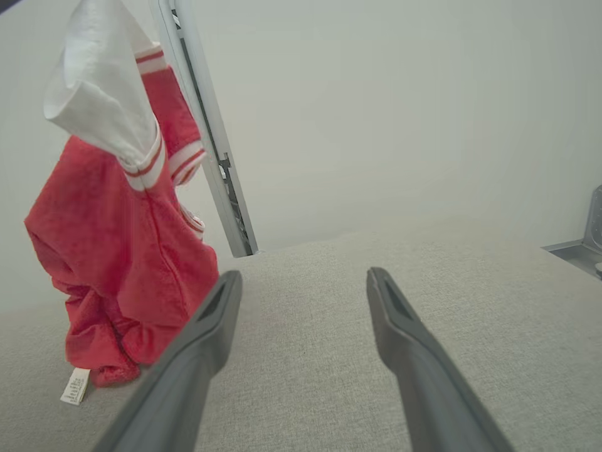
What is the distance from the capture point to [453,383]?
0.203 feet

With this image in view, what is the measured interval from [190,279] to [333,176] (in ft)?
1.789

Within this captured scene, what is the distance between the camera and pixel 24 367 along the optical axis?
0.315 meters

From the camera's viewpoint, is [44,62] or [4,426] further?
[44,62]

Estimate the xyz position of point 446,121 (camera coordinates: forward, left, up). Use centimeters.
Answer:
(71.7, -33.0, 23.7)

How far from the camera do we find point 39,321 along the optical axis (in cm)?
42.0

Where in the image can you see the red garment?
(112,252)

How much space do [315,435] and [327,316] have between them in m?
0.120

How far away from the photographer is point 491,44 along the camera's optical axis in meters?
0.669

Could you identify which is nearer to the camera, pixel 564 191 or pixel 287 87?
pixel 287 87

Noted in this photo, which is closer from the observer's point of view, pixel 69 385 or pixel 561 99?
pixel 69 385

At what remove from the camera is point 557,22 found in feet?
2.163

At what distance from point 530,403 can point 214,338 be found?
9.18 inches

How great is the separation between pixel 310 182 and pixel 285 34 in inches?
11.84

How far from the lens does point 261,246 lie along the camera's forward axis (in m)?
0.796

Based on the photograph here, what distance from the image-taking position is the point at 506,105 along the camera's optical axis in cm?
71.3

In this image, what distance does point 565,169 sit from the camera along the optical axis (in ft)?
2.541

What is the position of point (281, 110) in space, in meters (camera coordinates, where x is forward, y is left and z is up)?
(0.690, 0.044, 0.250)
